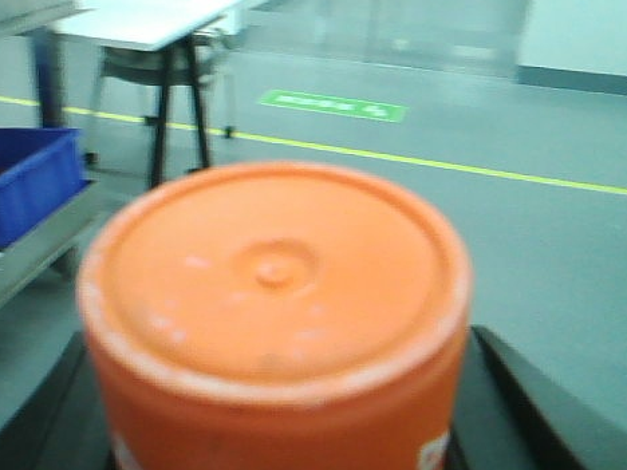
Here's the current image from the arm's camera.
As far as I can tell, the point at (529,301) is 195.5 cm from the camera.
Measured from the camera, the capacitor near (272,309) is 7.5 cm away.
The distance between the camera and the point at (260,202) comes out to 8.7 cm.
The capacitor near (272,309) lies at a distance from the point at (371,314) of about 1.1 cm.
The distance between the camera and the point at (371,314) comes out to 7.5 cm.
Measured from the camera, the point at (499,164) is 279.9 cm away.
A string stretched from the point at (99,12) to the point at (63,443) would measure 179.8 cm.
